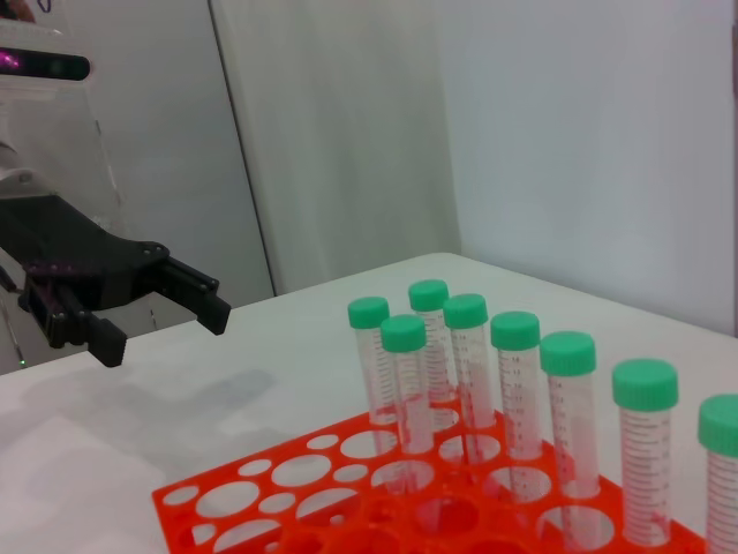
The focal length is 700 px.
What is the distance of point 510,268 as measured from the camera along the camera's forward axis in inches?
32.37

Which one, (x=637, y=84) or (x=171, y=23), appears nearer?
(x=637, y=84)

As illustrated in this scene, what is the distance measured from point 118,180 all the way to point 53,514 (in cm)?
153.4

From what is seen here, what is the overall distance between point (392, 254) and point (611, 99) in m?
0.55

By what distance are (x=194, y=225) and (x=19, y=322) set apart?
0.50 meters

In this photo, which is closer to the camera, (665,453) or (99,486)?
(665,453)

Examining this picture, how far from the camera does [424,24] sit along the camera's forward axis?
855 mm

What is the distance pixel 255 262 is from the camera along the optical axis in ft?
6.48

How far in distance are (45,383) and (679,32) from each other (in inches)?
24.50

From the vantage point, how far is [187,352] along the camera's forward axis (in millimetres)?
688

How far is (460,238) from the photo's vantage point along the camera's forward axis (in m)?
0.90

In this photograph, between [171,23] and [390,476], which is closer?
[390,476]

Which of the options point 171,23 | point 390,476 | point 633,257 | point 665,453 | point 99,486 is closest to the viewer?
point 665,453

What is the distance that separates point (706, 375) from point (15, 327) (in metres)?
1.74

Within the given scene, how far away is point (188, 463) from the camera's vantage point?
485mm

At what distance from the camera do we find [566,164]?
686mm

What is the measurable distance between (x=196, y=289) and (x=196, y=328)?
29.0 centimetres

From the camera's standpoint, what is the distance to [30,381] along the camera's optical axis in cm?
67.0

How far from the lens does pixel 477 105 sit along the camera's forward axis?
79.2 centimetres

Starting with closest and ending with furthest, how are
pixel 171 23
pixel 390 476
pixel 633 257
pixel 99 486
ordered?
pixel 390 476
pixel 99 486
pixel 633 257
pixel 171 23

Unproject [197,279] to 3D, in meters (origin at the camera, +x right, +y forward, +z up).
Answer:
(-0.123, 0.480, -0.001)

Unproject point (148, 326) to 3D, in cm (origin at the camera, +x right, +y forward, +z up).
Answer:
(-63.9, 196.3, -13.2)

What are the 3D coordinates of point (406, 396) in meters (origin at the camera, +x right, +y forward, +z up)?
(0.015, 0.344, -0.058)
